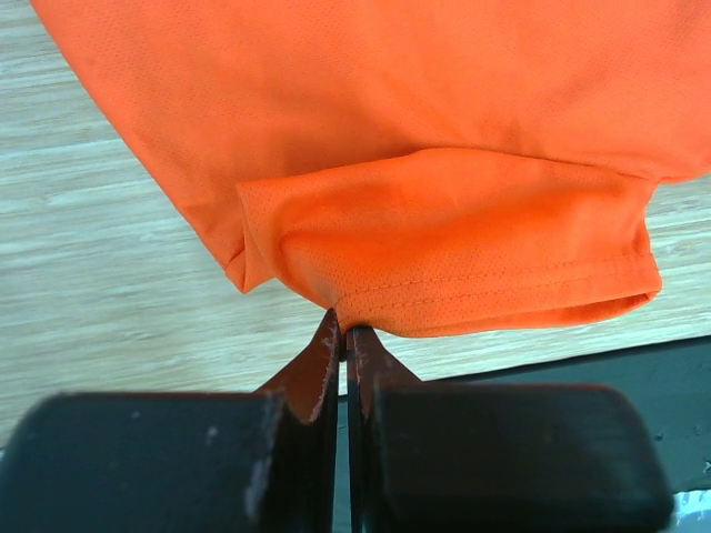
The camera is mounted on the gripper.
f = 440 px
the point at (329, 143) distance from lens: 177mm
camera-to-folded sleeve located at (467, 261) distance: 158mm
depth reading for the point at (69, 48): 150mm
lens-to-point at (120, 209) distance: 183mm
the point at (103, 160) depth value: 175mm
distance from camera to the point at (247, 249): 176mm
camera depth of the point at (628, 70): 170mm
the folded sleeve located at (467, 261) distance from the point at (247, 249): 86mm
